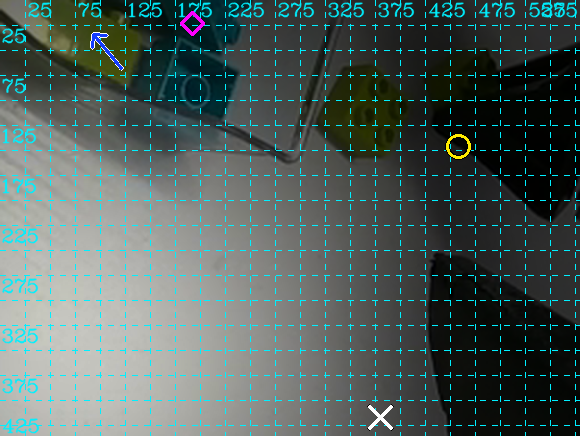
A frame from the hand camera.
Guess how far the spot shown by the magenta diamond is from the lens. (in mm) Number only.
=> 330
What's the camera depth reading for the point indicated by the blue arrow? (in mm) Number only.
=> 294
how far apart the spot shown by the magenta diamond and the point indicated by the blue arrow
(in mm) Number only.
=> 48
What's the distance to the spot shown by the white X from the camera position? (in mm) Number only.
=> 451
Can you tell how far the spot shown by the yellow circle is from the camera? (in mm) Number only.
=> 450
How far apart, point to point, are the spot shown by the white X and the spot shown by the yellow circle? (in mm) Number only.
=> 140
